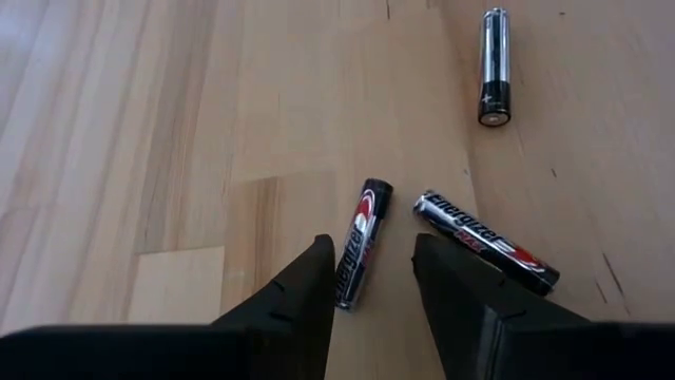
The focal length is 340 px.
range to the small black-and-red cylindrical battery: 4.2 in
length estimate for the small black-and-red cylindrical battery: 1.7 in
